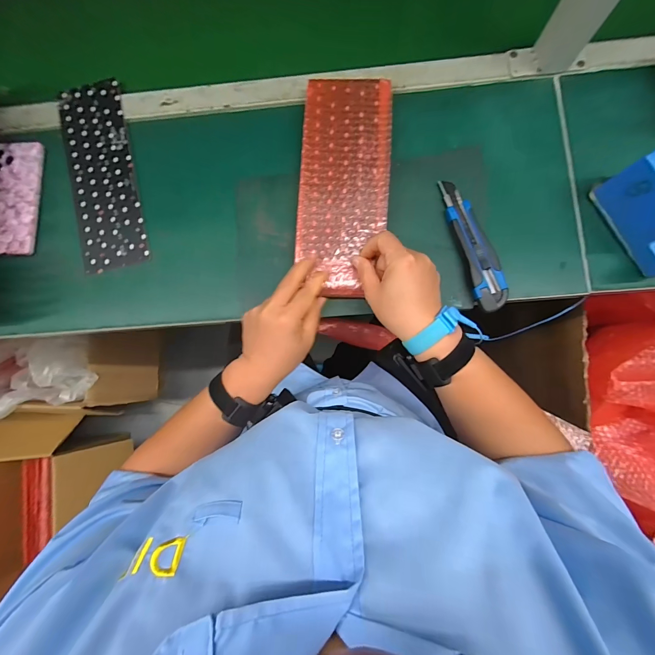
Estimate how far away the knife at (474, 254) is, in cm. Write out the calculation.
Edges: (449, 181), (495, 311)
Physical size across the line of sight ≈ 17.2 cm
Apparent size = sqrt((495 - 449)^2 + (311 - 181)^2) = 138 px
Focal length ≈ 320 px
Depth = focal length * physical size / apparent size = 320 * 17.2 / 138 = 39.9 cm
